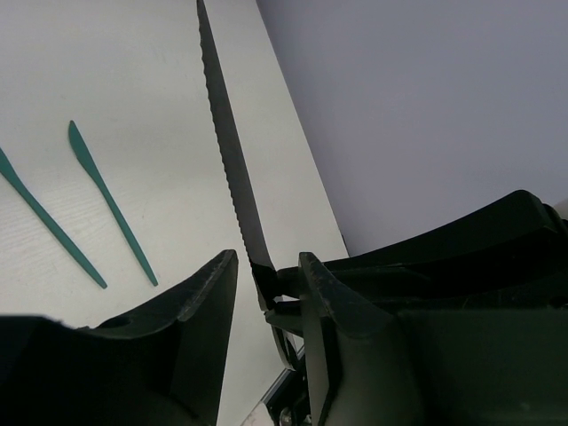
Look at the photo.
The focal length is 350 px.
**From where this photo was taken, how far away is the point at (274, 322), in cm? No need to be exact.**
15

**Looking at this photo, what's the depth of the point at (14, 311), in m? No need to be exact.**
0.28

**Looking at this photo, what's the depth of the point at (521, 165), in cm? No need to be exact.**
54

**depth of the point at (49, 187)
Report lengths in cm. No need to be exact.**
31

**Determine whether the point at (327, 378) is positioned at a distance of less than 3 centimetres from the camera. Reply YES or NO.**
NO.

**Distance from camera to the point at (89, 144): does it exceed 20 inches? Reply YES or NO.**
NO.

